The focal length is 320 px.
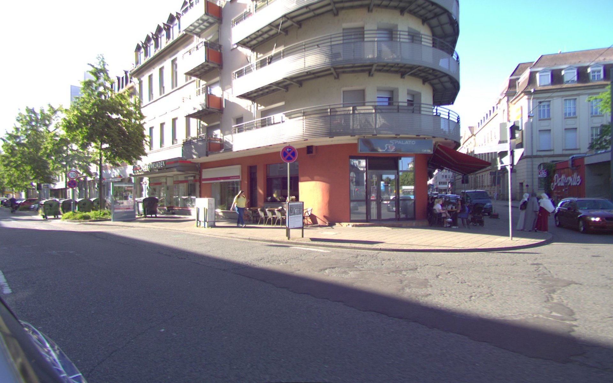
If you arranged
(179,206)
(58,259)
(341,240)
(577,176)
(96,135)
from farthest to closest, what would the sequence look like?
(577,176), (179,206), (96,135), (341,240), (58,259)

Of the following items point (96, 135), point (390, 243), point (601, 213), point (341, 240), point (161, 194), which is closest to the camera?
point (390, 243)

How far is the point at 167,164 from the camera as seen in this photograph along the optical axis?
1036 inches

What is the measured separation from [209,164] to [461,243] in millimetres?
15734

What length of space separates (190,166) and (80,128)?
24.1 feet

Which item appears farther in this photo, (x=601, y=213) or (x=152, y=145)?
(x=152, y=145)

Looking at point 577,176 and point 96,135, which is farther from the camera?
point 577,176

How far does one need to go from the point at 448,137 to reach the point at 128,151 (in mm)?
20632

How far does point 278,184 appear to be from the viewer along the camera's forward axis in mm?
18023

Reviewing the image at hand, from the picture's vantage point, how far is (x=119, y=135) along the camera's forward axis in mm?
22955

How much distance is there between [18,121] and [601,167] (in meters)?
65.6

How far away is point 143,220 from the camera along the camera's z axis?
22.1 m

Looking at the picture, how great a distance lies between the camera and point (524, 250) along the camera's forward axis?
9.49m

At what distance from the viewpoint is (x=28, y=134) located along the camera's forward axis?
38.2 meters

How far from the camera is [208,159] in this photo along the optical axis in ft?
63.6

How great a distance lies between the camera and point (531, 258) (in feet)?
26.7

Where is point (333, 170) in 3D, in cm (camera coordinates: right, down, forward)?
(145, -87, 1460)

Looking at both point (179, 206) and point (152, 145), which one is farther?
point (152, 145)

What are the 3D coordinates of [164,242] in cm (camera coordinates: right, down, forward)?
(-519, 192, 1207)

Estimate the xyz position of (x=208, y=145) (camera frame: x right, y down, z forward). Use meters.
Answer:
(-5.70, -2.68, 19.42)

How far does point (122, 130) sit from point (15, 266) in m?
18.1

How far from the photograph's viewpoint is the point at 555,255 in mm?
8595

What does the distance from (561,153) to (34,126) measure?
7413 cm
